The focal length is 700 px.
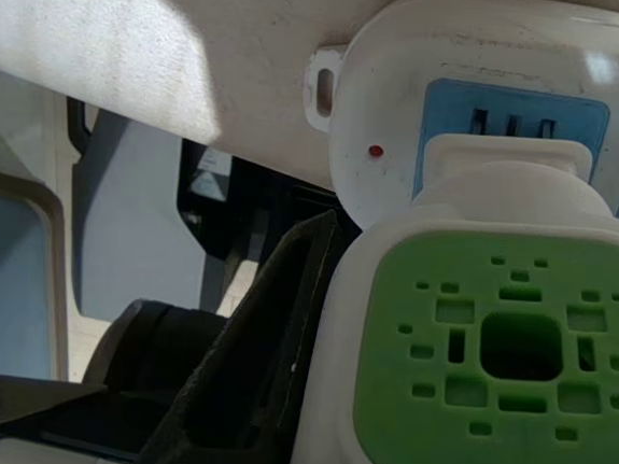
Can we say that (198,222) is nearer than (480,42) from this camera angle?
No

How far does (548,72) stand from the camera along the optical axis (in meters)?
0.142

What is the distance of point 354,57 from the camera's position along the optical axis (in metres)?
0.158

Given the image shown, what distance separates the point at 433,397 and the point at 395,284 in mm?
16

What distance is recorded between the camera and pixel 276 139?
206mm

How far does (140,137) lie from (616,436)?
0.764 meters

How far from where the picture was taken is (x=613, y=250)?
0.275 feet

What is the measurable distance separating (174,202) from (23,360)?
1.210ft

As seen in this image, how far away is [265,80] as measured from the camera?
7.71 inches

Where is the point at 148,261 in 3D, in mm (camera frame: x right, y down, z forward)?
(-183, 36, 875)

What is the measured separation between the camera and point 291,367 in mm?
90

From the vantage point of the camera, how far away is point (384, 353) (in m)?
0.078

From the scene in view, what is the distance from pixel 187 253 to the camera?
33.88 inches

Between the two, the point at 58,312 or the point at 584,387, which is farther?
the point at 58,312

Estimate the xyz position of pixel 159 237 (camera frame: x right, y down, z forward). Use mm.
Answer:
(-166, 8, 856)

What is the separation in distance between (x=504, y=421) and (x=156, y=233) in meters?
0.806

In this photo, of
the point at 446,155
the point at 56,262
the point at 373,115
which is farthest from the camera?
the point at 56,262

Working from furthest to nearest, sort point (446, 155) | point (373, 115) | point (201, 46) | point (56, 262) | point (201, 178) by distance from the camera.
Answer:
point (56, 262) → point (201, 178) → point (201, 46) → point (373, 115) → point (446, 155)

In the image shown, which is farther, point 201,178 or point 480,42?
point 201,178

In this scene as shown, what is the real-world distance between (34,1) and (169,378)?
10.99 inches

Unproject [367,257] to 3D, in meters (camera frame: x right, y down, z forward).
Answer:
(0.008, 0.003, 0.088)

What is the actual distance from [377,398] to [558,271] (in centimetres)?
2.8

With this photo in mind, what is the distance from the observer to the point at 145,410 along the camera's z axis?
39.6 cm
